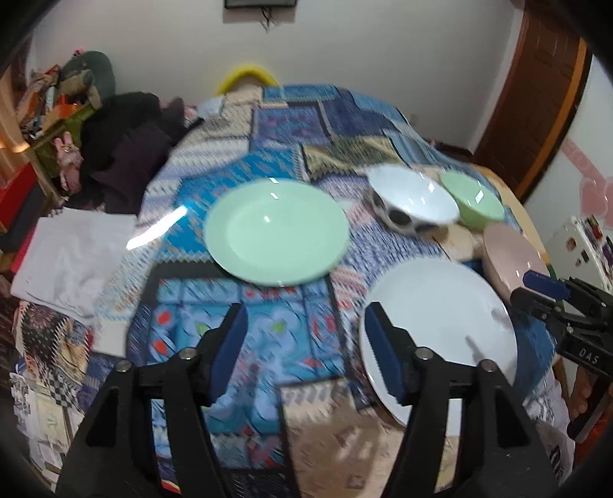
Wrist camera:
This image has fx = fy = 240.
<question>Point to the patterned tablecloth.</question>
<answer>(x=269, y=348)</answer>
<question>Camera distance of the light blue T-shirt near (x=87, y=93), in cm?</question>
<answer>No light blue T-shirt in view.</answer>
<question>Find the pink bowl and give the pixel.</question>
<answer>(x=510, y=257)</answer>
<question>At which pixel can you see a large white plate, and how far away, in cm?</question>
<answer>(x=441, y=326), 20.6 centimetres</answer>
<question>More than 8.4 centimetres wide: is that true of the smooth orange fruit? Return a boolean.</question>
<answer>No smooth orange fruit in view.</answer>
